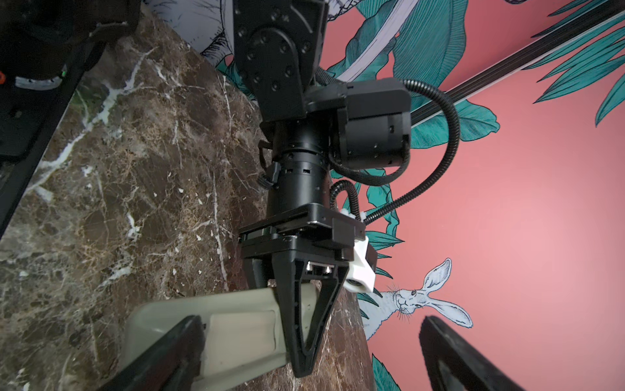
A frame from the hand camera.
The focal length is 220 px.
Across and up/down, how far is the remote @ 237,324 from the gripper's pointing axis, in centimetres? You'd move 4 cm left and 3 cm down.
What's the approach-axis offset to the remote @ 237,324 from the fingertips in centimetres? 2 cm from the fingertips.
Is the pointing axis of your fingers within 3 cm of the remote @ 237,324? Nope.
